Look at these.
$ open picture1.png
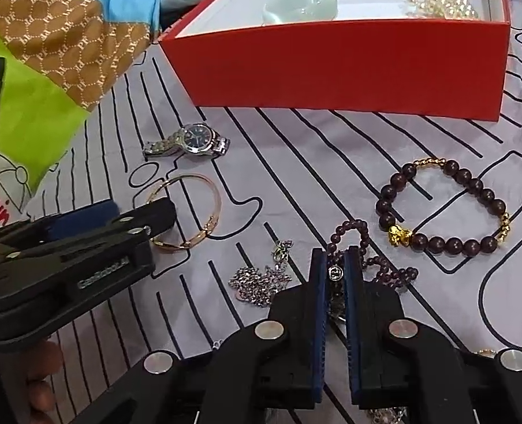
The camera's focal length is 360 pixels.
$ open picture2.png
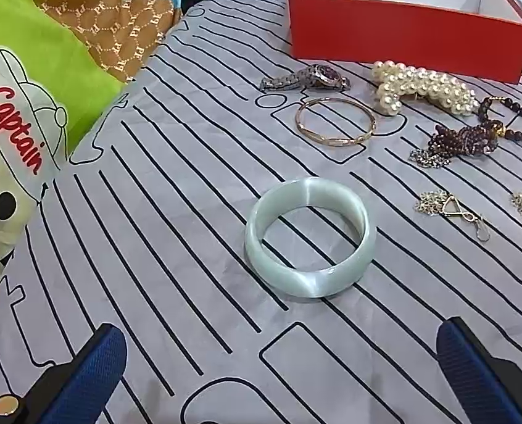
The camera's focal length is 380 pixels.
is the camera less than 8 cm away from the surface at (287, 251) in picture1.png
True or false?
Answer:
false
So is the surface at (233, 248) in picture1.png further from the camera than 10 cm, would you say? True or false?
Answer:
true
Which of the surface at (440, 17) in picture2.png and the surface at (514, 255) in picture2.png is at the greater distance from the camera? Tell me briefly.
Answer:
The surface at (440, 17) in picture2.png is further away.
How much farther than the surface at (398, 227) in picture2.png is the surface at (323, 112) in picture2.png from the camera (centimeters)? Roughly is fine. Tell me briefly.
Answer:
Around 7 cm deeper.
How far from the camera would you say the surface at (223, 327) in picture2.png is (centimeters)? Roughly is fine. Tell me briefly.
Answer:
About 19 cm from the camera.
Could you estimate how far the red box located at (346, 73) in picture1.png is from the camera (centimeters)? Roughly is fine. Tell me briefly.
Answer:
The red box located at (346, 73) in picture1.png sits about 19 cm away.
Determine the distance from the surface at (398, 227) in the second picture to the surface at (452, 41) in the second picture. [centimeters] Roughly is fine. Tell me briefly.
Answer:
My estimate is 19 cm.
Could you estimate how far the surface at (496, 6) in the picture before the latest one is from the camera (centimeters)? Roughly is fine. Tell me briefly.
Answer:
16 cm.
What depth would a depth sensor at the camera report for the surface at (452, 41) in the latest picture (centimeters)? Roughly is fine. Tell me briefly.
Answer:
Somewhere near 28 cm.
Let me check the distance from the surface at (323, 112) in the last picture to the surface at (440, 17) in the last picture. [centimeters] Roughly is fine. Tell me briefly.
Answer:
Roughly 14 cm in a straight line.
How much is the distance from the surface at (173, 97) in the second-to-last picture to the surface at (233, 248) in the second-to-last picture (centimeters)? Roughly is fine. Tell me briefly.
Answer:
~17 cm
